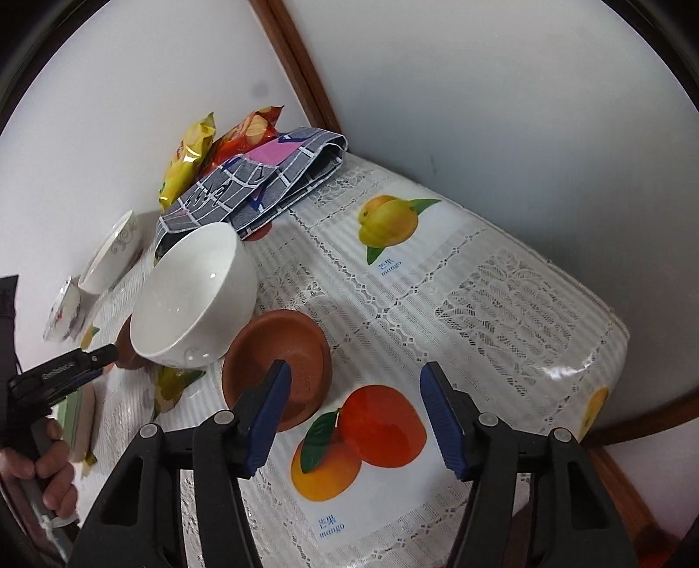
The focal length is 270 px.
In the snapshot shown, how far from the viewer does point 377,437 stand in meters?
0.129

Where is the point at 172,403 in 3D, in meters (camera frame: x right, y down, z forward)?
(-0.158, 0.092, 0.180)

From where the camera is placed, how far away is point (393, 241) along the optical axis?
0.204 metres

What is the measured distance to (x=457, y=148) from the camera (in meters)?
0.314

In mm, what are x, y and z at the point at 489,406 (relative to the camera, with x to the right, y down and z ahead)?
(70, 57, 120)

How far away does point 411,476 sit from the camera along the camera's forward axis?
11.2 centimetres

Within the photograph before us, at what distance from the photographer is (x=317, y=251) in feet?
0.742

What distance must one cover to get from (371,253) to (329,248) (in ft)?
0.129

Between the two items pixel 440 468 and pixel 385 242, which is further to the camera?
pixel 385 242

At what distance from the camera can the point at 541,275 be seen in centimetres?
15.1

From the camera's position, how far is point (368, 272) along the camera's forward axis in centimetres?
19.4

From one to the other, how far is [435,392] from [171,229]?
281mm

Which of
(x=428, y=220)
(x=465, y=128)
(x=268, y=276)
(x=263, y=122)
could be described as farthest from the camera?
(x=263, y=122)

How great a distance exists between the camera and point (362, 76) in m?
0.342

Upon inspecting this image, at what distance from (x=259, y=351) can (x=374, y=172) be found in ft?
0.709

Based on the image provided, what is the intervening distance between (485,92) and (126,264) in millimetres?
614

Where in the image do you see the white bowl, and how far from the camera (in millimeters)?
(192, 302), 214 millimeters

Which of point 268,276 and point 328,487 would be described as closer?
point 328,487
